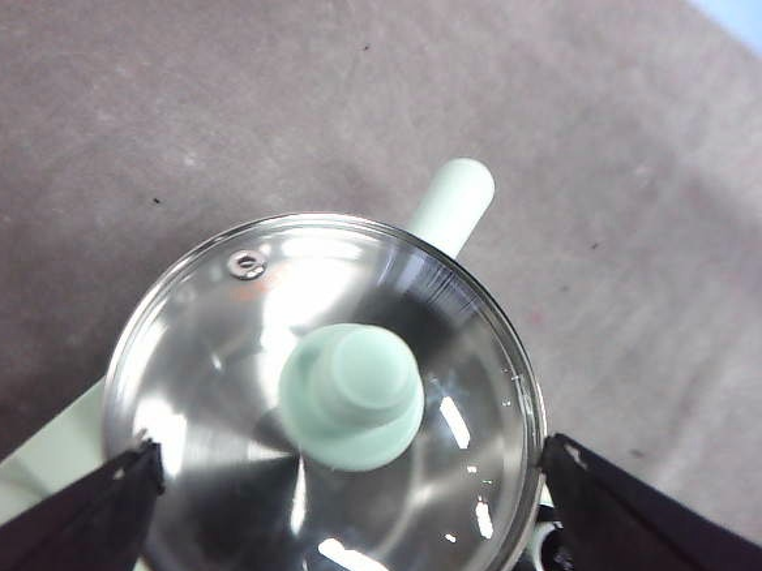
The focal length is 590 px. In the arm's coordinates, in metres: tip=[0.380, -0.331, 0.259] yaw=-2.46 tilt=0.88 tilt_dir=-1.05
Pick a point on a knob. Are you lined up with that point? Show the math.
Knob: pixel (351, 395)
Spot straight below the gripper: (305, 530)
Error right in the image: about 0.005 m
Error up in the image: about 0.028 m
Image right, in the arm's axes = (cos(yaw), sin(yaw)) = (cos(-2.46), sin(-2.46)) = (-0.777, -0.630)
Image up, in the arm's axes = (-sin(yaw), cos(yaw)) = (0.630, -0.777)
Move = error right * image right + error up * image up = 0.005 * (-0.777, -0.630) + 0.028 * (0.630, -0.777) = (0.014, -0.025) m
Target = tip + move = (0.380, -0.331) + (0.014, -0.025) = (0.394, -0.356) m
Distance to move = sqrt(0.014^2 + (-0.025)^2) = 0.029 m
Lined up (within 0.02 m)? 0.029 >= 0.02, so no
